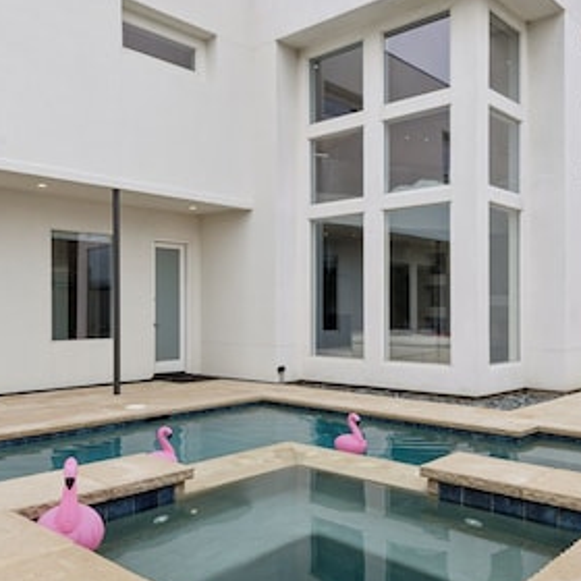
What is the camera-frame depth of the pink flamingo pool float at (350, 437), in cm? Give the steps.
Opposite edges: (351, 412), (351, 453)
Actual size parallel to the image plane ≈ 36.4 cm
Size in pixels = 453 - 412 = 41 px
Focal length ≈ 690 px
Depth = focal length * actual size / size in pixels = 690 * 36.4 / 41 = 612.6 cm
